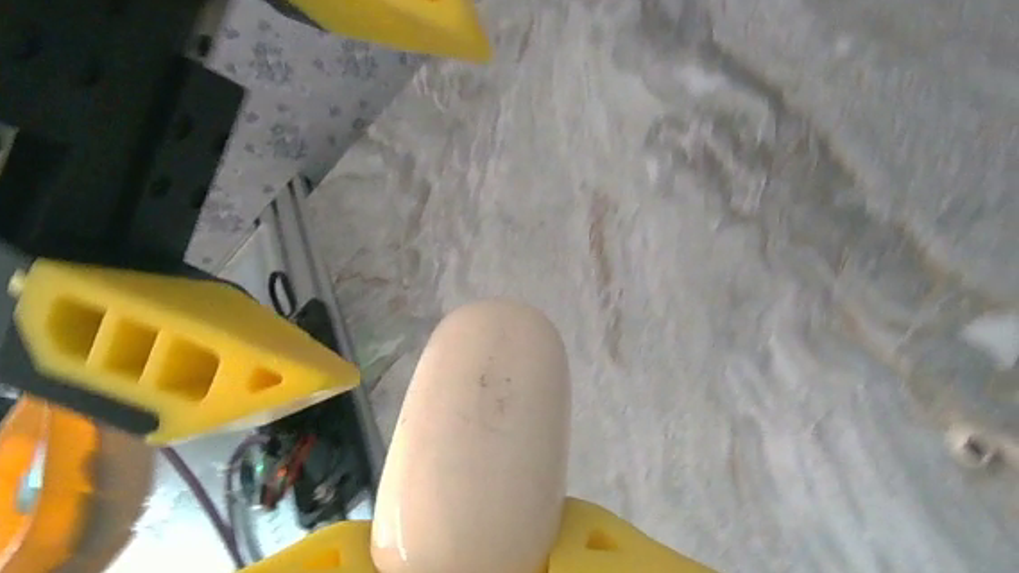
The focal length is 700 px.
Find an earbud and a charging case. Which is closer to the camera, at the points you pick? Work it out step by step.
Earbud: pixel (969, 441), depth ≈ 25.6 cm
Charging case: pixel (473, 453), depth ≈ 8.1 cm
Comparison: 8.1 < 25.6
Closer to the camera: charging case
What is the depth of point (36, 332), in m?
0.130
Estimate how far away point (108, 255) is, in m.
0.159
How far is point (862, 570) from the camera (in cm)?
26.3
